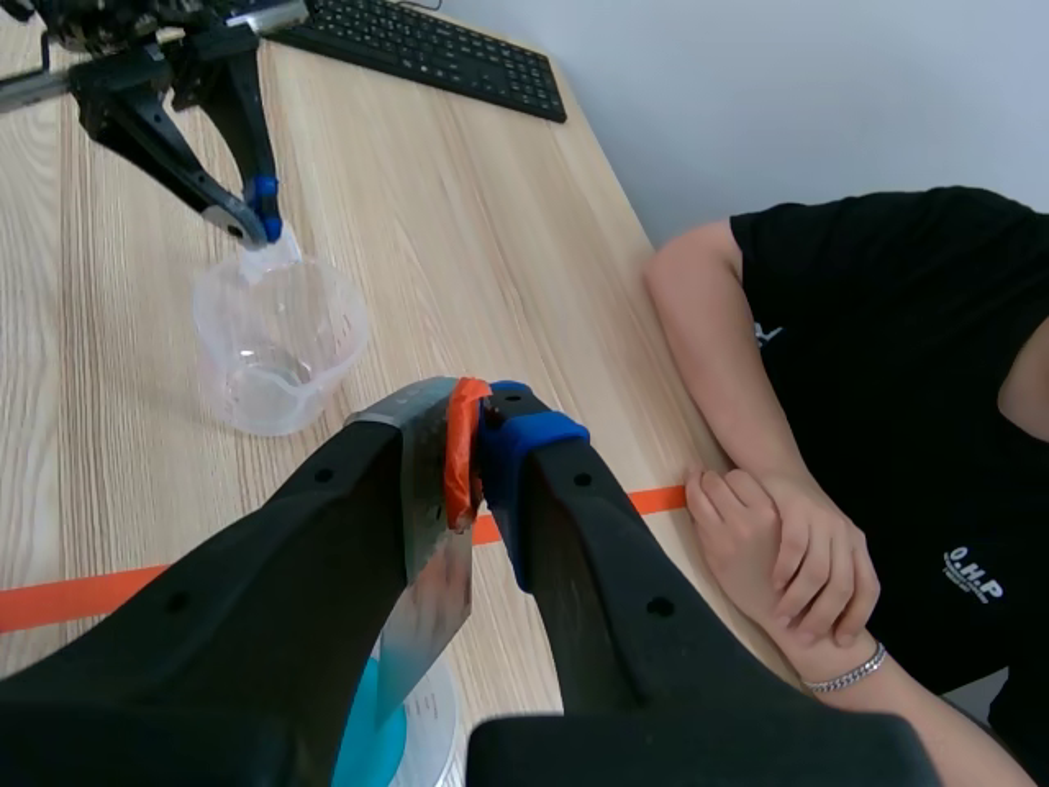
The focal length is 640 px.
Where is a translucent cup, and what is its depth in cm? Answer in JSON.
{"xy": [282, 318], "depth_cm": 43.6}
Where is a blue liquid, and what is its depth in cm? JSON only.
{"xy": [369, 755], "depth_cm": 31.6}
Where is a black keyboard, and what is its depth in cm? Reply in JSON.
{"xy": [384, 36], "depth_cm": 68.5}
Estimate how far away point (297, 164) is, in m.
0.547
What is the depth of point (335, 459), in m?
0.094
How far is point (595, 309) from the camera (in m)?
0.633
